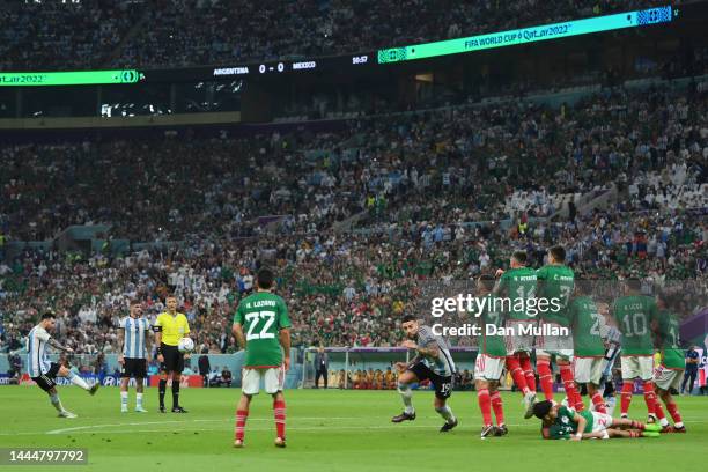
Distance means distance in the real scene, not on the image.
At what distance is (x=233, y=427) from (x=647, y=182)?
114ft

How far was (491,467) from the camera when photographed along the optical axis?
1463cm

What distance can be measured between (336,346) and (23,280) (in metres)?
23.8

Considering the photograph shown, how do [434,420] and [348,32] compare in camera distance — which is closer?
[434,420]

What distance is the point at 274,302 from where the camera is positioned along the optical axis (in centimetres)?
1772

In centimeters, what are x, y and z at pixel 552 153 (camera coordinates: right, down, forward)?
(909, -379, 5981)

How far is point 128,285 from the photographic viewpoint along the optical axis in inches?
2507

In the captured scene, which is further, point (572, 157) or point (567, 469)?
point (572, 157)

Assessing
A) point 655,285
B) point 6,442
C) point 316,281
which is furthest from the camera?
point 316,281

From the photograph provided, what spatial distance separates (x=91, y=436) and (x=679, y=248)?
3106 centimetres

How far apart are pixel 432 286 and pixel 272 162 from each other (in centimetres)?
2674

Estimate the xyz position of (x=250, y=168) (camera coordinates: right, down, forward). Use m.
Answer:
(-5.99, -3.92, 75.56)

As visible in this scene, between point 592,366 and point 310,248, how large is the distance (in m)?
41.0

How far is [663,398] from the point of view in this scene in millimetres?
21156

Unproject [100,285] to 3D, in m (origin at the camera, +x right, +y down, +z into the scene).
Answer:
(-12.56, 2.43, 64.56)

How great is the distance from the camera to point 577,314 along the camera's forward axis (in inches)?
824

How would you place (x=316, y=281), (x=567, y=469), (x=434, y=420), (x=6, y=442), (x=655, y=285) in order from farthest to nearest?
(x=316, y=281), (x=655, y=285), (x=434, y=420), (x=6, y=442), (x=567, y=469)

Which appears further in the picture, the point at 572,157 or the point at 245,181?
the point at 245,181

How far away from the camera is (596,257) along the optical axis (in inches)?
1902

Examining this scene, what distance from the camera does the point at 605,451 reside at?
55.1 feet

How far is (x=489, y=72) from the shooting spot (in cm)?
7200

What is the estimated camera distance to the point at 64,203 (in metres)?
76.6

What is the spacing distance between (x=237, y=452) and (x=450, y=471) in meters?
3.66
